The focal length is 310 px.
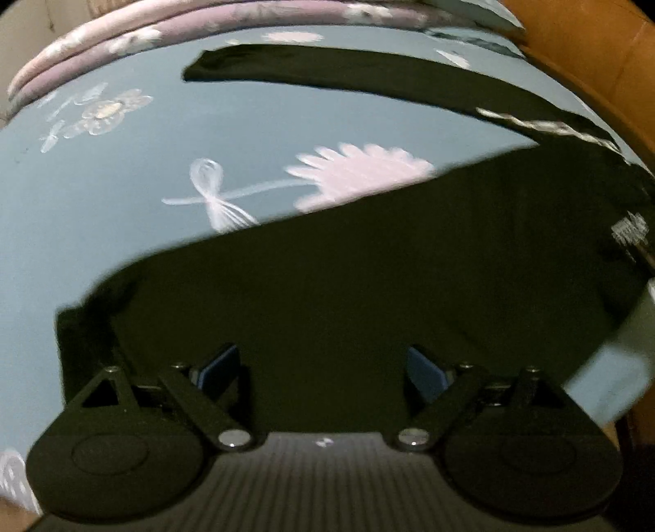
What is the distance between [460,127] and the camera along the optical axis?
32.5 centimetres

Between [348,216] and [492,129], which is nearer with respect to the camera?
[348,216]

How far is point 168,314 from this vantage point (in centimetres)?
17.4

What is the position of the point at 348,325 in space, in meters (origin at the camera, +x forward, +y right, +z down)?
(0.176, 0.015, 0.031)

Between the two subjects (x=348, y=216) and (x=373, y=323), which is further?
(x=348, y=216)

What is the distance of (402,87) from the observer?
1.227 feet

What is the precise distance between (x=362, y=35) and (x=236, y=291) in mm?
752

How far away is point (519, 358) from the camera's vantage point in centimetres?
16.1

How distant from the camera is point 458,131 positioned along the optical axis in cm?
31.8

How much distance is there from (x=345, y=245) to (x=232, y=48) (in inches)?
20.25

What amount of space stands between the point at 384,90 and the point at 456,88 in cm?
13.9

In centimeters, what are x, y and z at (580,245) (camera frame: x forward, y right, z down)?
(21.2, 24.9, -2.7)

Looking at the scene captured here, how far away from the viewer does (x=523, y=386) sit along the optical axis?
0.075 metres

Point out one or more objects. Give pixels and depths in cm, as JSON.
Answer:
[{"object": "black long-sleeved garment", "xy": [368, 278], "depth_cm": 19.4}, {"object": "blue flowered bedsheet", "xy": [102, 196], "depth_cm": 24.7}]

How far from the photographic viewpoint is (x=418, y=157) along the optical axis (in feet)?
0.918

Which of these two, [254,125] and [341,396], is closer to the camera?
[341,396]

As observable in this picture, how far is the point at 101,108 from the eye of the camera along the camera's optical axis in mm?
390

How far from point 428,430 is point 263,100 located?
15.90 inches
